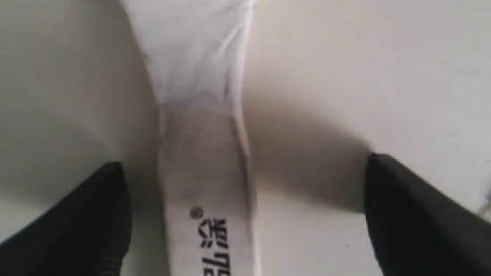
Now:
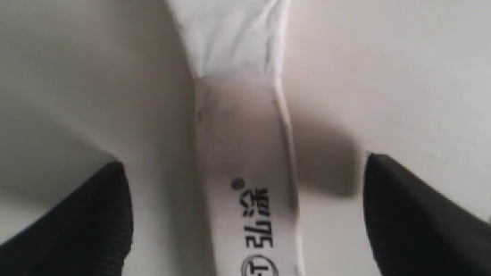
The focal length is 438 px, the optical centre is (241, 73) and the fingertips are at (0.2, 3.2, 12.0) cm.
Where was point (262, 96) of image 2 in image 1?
[222, 125]
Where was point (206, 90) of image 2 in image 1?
[168, 117]
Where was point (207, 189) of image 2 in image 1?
[167, 216]
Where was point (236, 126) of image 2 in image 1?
[196, 153]
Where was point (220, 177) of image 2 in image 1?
[180, 204]
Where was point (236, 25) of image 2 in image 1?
[196, 56]
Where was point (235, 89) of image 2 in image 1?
[195, 117]
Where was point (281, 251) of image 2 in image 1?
out of view
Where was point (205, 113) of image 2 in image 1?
[167, 140]
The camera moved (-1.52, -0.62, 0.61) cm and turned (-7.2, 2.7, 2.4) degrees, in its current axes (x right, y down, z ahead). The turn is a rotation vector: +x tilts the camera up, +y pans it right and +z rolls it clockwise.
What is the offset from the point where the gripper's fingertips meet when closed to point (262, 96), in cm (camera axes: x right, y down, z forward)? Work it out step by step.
Match in image 1: (222, 125)
Lens distortion: small
Without the rotation = (222, 125) rotated by (7.2, -2.7, -2.4) degrees = (202, 71)
Shift in x = 202 - 262 = -60 px
Pixels from centre = 202 - 241 = -39 px
Depth = (focal length * move right - pixels from centre * move ahead) / shift = (438 * (-1.52) - (-39) * 0.61) / (-60) = (-665.76 - (-23.79)) / (-60) = -641.97 / (-60) = 10.7 cm
Right of the camera = (x - centre x) * depth / focal length = (262 - 241) * 10.7 / 438 = 0.5 cm
Down from the camera = (y - centre y) * depth / focal length = (96 - 73) * 10.7 / 438 = 0.6 cm
From the fingertips = (right, down, depth) - fingertips = (0.5, 0.6, 10.7) - (0.2, 3.2, 12.0) = (0.3, -2.6, -1.3) cm
Would the fingertips close on that exact spot? no
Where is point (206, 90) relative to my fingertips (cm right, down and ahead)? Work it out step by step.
Match in image 1: (168, 117)
Lens distortion: small
Without the rotation = (168, 117) rotated by (7.2, -2.7, -2.4) degrees = (148, 65)
Shift in x = 148 - 206 = -58 px
Pixels from centre = 148 - 241 = -93 px
Depth = (focal length * move right - pixels from centre * move ahead) / shift = (438 * (-1.52) - (-93) * 0.61) / (-58) = (-665.76 - (-56.73)) / (-58) = -609.03 / (-58) = 10.5 cm
Right of the camera = (x - centre x) * depth / focal length = (206 - 241) * 10.5 / 438 = -0.8 cm
Down from the camera = (y - centre y) * depth / focal length = (90 - 73) * 10.5 / 438 = 0.4 cm
From the fingertips = (right, down, depth) - fingertips = (-0.8, 0.4, 10.5) - (0.2, 3.2, 12.0) = (-1.0, -2.8, -1.5) cm
Would the fingertips close on that exact spot? no
